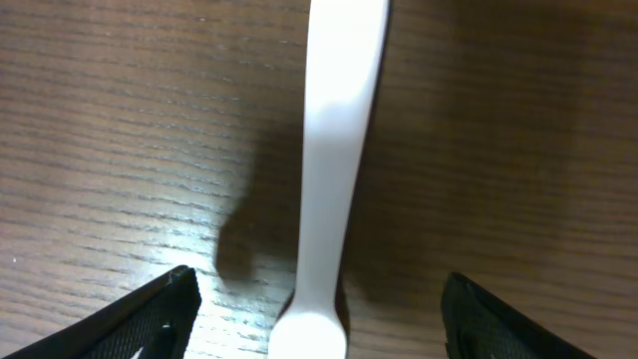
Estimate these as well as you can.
1. how to center the jaws on the white fork? left or right, up or down, how much
Use mm. Return JSON. Positive means right and down.
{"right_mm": 9, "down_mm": -72}
2. Robot, how far forward along the gripper's pointing direction is the white fork from your fingertips (mm)? Return JSON.
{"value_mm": 34}
